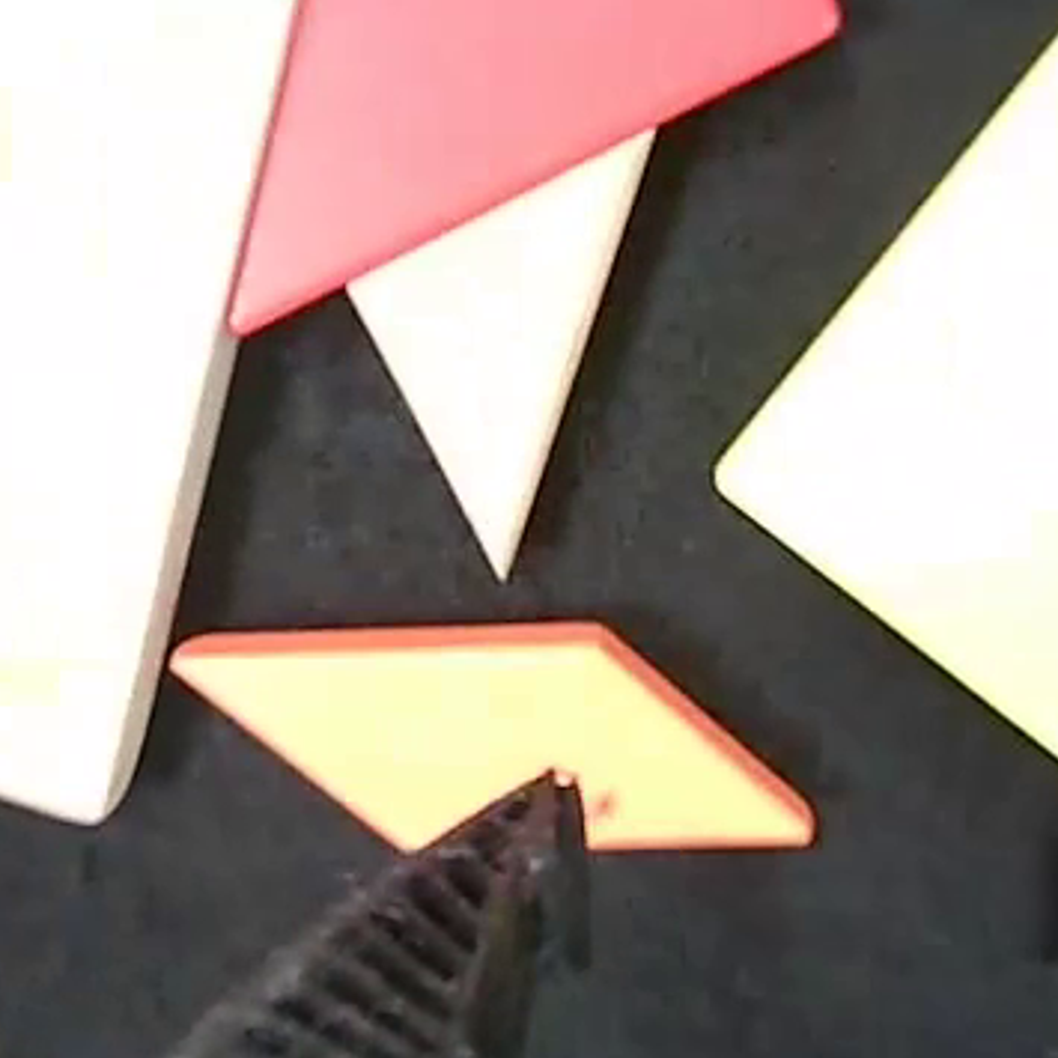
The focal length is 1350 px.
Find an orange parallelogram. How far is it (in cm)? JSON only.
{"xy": [487, 734], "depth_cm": 15.5}
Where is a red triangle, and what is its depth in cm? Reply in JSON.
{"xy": [517, 78], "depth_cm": 13.1}
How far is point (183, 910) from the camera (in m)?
0.167
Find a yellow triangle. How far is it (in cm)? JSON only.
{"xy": [1023, 496], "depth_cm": 14.6}
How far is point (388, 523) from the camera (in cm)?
14.9
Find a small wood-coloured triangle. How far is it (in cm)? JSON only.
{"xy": [496, 332], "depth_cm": 13.9}
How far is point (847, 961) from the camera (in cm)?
16.8
